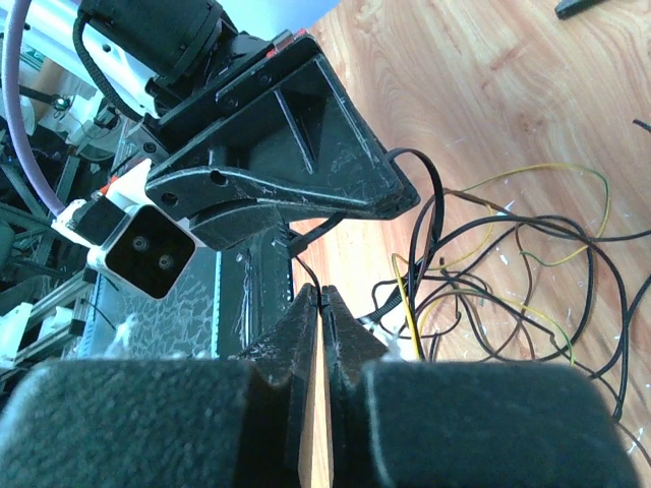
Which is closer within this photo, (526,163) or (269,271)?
(526,163)

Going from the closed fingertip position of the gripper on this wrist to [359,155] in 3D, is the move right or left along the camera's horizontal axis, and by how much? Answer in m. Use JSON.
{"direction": "right", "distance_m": 0.019}

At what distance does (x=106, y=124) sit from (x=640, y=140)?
141.8 centimetres

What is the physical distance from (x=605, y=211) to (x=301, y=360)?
28.9 centimetres

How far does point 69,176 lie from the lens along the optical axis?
11.337 ft

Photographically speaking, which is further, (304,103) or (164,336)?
(164,336)

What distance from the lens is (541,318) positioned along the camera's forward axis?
0.906 ft

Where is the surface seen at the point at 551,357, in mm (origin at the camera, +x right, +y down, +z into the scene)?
(153, 78, 262)

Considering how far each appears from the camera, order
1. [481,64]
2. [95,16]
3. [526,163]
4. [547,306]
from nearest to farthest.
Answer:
[95,16] → [547,306] → [526,163] → [481,64]

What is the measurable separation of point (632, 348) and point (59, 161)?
418.7cm

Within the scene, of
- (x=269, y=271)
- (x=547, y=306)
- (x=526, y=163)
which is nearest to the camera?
(x=547, y=306)

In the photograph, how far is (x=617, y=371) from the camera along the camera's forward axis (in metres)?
0.239

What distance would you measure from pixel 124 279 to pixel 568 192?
1.019 ft

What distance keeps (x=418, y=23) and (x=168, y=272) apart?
444 millimetres

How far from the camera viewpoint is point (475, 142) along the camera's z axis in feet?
1.209

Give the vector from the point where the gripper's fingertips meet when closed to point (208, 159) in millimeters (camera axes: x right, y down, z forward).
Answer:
(-46, -57, 31)

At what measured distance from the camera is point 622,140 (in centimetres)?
29.0

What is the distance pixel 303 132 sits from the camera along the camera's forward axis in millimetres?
162

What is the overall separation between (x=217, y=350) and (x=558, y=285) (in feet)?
1.218

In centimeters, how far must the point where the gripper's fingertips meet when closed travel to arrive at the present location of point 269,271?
33.4

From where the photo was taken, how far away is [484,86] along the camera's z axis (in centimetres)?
38.8

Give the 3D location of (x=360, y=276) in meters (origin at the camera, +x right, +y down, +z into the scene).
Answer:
(0.037, 0.034, 0.390)

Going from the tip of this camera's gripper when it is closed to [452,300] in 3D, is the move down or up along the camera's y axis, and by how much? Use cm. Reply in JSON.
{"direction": "down", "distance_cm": 2.9}

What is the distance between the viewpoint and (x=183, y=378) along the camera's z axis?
0.111ft

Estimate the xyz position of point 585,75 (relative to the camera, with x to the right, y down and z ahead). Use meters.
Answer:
(0.220, -0.139, 0.327)

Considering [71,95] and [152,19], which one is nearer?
[152,19]

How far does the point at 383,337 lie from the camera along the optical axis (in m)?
0.347
